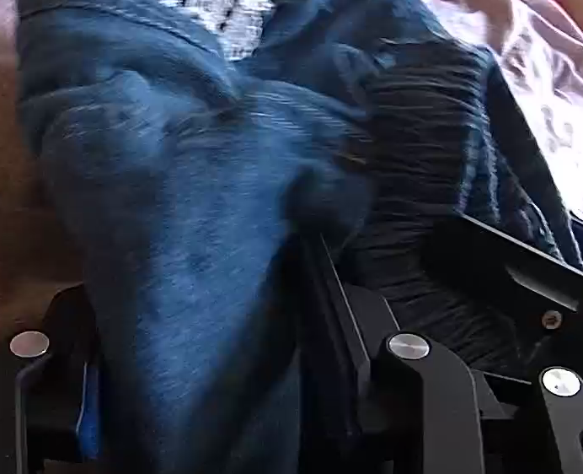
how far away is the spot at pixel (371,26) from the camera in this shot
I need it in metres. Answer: Maybe 0.178 metres.
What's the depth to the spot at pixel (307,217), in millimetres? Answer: Depth: 117 millimetres.
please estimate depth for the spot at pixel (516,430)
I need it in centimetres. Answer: Approximately 7.3 centimetres.
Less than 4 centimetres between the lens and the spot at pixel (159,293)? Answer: no
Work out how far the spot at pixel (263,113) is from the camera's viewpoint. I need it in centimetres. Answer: I'd say 11.3 centimetres.
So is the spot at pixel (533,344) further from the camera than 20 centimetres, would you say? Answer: no
